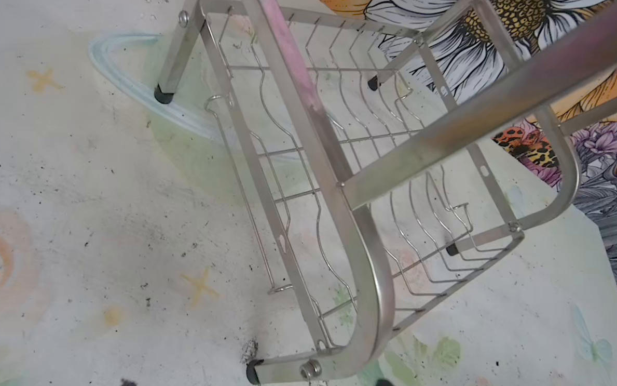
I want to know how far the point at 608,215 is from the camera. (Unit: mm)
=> 844 millimetres
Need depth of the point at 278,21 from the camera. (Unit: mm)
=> 168 millimetres
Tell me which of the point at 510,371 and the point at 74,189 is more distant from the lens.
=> the point at 510,371
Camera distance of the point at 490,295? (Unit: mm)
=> 473 millimetres
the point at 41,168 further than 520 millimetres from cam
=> no
